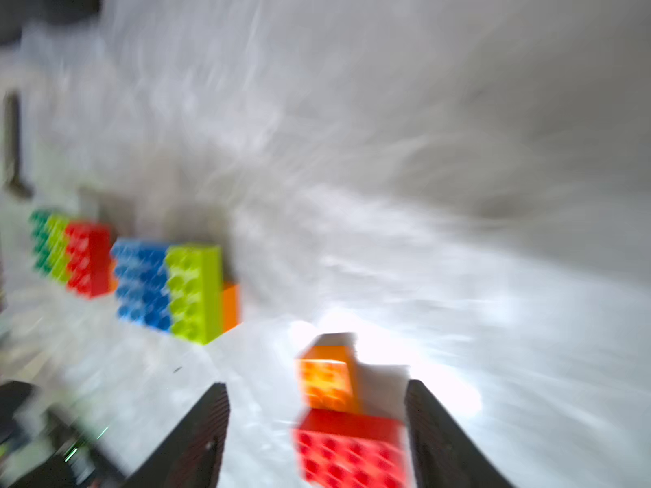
<question>Horizontal alignment with the orange lego brick @ 232,303 requires moving which way, left or right? Answer in a sentence.</question>
<answer>From the hand's current position, the orange lego brick @ 232,303 is to the left.</answer>
<question>Check whether the end effector's approach axis comes within 0.03 m of the small orange plastic brick @ 326,364. (Y/N)</question>
<answer>N</answer>
<question>What is the distance between the camera and the orange lego brick @ 232,303? Answer in a sentence.</question>
<answer>The distance from the camera to the orange lego brick @ 232,303 is 0.216 m.</answer>
